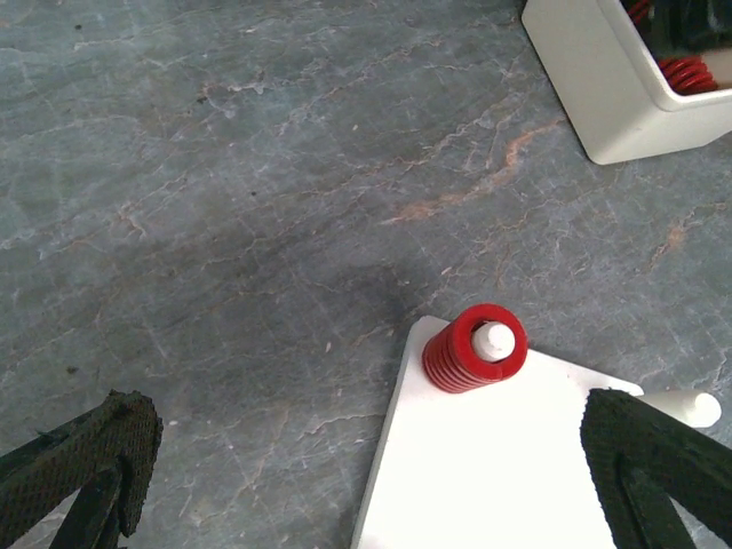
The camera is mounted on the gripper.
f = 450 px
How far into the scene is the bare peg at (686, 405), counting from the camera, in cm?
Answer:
16.6 centimetres
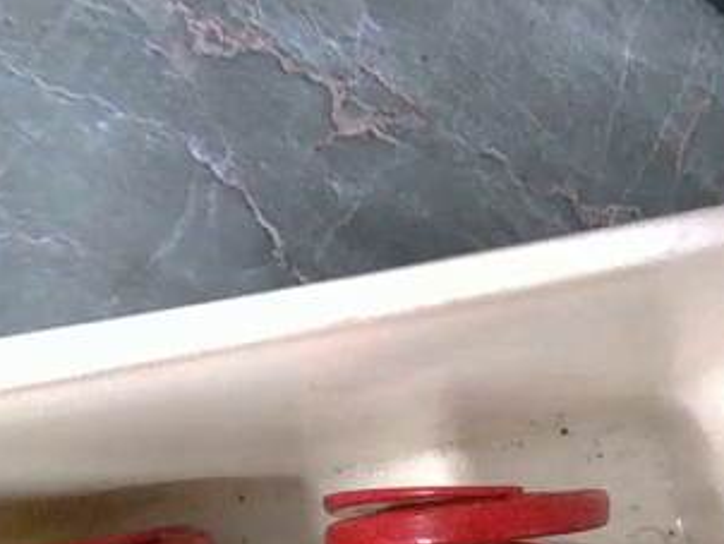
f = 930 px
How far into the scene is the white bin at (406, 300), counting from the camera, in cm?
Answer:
6.1 centimetres
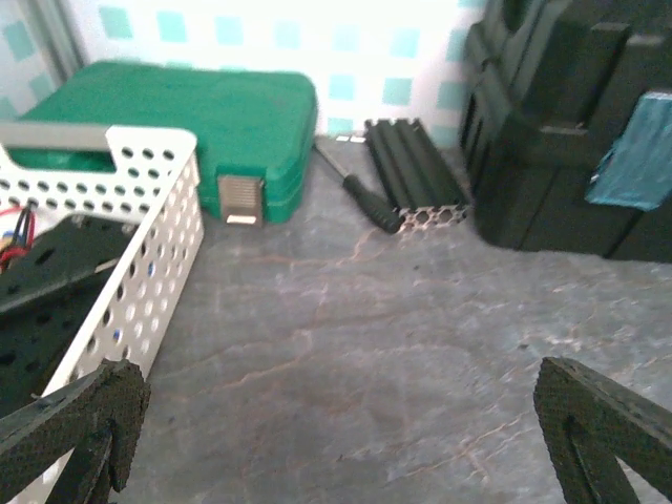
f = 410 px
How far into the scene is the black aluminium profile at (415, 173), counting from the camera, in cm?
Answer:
37.3 centimetres
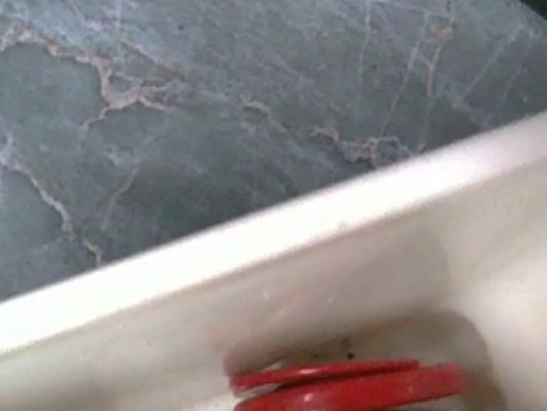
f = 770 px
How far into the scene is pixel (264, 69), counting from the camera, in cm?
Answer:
12.5 centimetres
